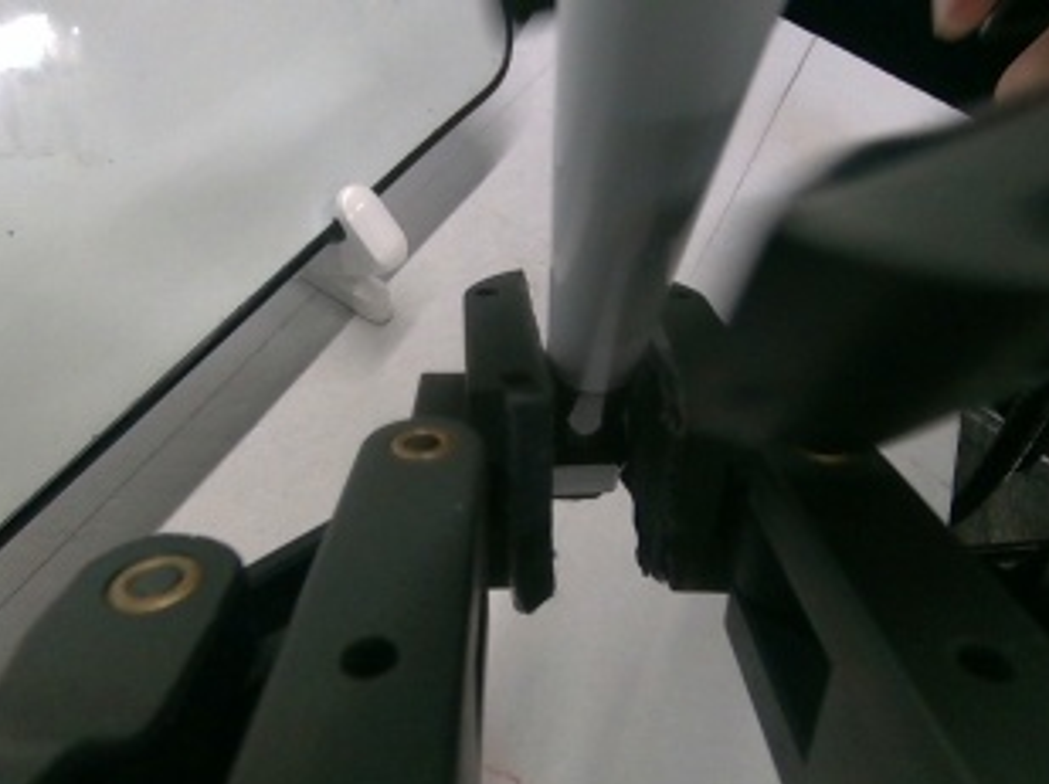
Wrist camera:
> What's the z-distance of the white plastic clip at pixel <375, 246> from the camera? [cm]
approximately 18.4 cm
